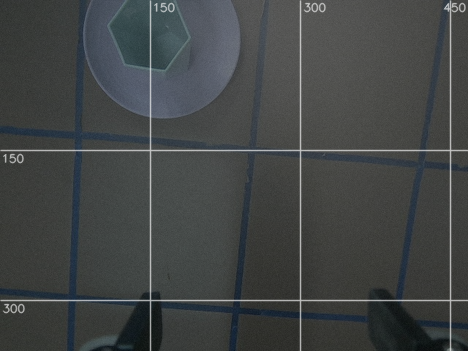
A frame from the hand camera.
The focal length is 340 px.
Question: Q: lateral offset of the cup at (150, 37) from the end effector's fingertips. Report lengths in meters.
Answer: Probably 0.126 m to the left.

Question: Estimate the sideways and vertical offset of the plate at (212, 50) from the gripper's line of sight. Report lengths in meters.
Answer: Roughly 0.046 m to the left and 0.192 m up.

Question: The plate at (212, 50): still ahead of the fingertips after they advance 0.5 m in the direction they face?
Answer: no

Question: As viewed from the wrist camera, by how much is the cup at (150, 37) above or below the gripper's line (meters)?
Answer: 0.206 m up.

